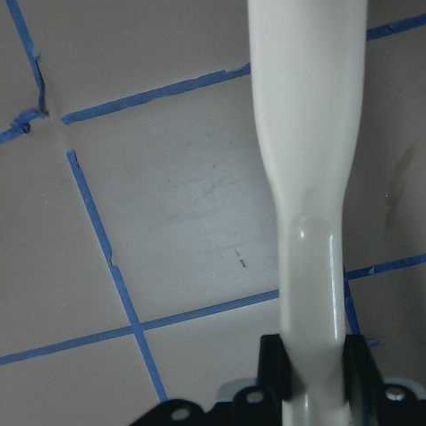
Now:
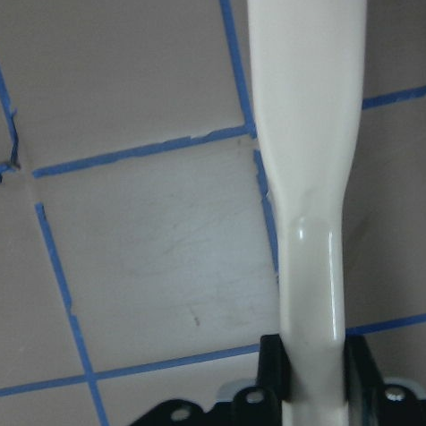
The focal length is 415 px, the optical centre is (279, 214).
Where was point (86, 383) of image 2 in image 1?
[133, 334]
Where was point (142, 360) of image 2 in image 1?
[189, 307]
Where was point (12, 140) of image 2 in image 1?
[38, 86]
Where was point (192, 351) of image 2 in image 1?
[239, 294]
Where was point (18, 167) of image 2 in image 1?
[46, 114]
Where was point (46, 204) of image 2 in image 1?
[79, 151]
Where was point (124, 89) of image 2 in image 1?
[153, 21]
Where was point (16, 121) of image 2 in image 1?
[41, 65]
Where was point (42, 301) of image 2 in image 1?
[82, 253]
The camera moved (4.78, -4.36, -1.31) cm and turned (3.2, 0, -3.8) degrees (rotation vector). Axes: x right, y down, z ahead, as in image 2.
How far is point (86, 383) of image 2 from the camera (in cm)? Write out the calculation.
In image 1: (133, 334)
Lens distortion: small
Without the rotation = (133, 334) rotated by (-3.2, 0, 3.8) degrees = (122, 349)
Disparity in x = 122 − 86 = 36 px
Pixels from centre = 122 − 279 = -157 px
Depth = (focal length × move right − pixels from centre × move ahead) / disparity = (415 × 4.78 − (-157) × (-1.31)) / 36 = (1983.7 − 205.67) / 36 = 1778.03 / 36 = 49.4 cm
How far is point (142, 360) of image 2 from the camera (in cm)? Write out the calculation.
In image 1: (189, 307)
Lens distortion: small
Without the rotation = (189, 307) rotated by (-3.2, 0, 3.8) degrees = (181, 325)
Disparity in x = 181 − 142 = 39 px
Pixels from centre = 181 − 279 = -98 px
Depth = (focal length × move right − pixels from centre × move ahead) / disparity = (415 × 4.78 − (-98) × (-1.31)) / 39 = (1983.7 − 128.38) / 39 = 1855.32 / 39 = 47.6 cm
